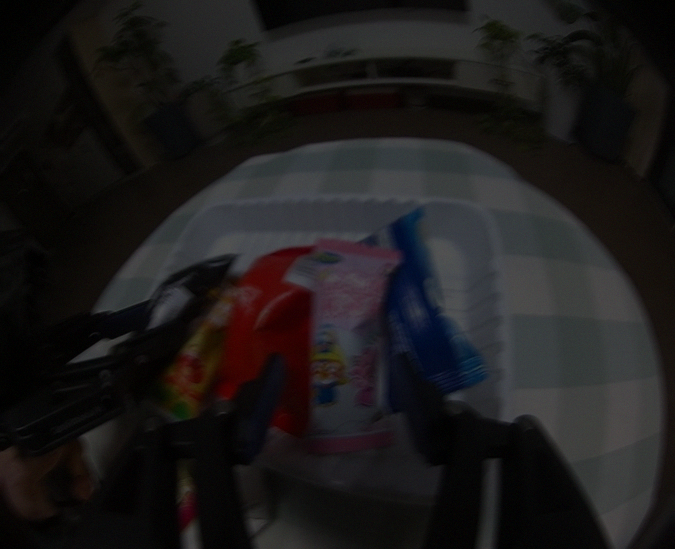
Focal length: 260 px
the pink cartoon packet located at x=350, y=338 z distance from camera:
12.3 centimeters
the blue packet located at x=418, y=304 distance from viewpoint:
13.2 centimeters
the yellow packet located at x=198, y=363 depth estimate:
14.2 centimeters
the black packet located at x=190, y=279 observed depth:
16.0 centimeters
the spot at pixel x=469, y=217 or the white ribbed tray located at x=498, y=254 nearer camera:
the white ribbed tray located at x=498, y=254
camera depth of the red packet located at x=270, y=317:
13.4 centimeters
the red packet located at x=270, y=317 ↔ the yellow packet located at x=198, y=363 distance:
6.1 centimeters
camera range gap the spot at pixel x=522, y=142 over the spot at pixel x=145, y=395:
83.0 centimeters
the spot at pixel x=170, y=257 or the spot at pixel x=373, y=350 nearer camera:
the spot at pixel x=373, y=350
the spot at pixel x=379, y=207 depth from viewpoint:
19.2 centimeters
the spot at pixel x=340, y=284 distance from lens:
13.1 centimeters
